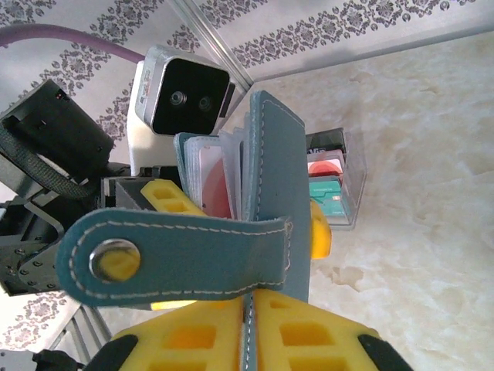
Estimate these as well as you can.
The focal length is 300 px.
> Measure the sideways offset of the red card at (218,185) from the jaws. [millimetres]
left by 13 millimetres
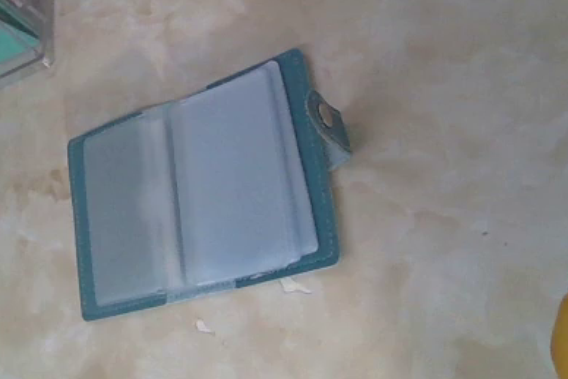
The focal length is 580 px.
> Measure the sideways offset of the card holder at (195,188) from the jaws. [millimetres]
left by 36 millimetres
